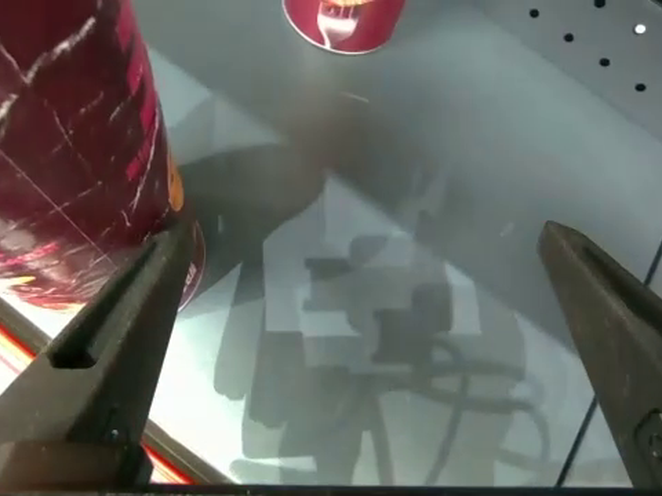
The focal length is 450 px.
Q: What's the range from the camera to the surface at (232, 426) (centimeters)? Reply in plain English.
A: From where the picture was taken, the surface at (232, 426) is about 19 cm away.
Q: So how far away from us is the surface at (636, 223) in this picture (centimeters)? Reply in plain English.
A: Measured from the camera, the surface at (636, 223) is 27 cm away.
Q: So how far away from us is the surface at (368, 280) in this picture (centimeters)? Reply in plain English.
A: The surface at (368, 280) is at a depth of 23 cm.
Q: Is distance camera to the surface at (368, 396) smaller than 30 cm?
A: yes
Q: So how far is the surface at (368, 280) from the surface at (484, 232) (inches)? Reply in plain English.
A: The surface at (484, 232) lies at a distance from the surface at (368, 280) of about 3 in.
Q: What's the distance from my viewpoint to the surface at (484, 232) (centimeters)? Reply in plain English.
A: The range from the camera to the surface at (484, 232) is 25 cm.
